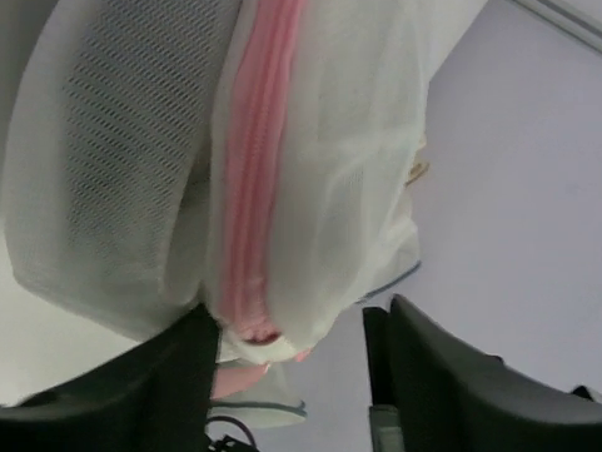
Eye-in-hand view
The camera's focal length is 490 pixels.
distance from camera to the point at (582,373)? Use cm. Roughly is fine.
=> About 72 centimeters.
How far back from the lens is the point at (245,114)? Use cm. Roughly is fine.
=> The point at (245,114) sits about 11 centimeters away.
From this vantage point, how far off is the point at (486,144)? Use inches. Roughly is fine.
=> 31 inches.
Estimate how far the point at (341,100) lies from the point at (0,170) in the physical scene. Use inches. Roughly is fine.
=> Approximately 4 inches.
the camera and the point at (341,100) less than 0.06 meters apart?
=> no
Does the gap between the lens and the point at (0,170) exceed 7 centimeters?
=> yes
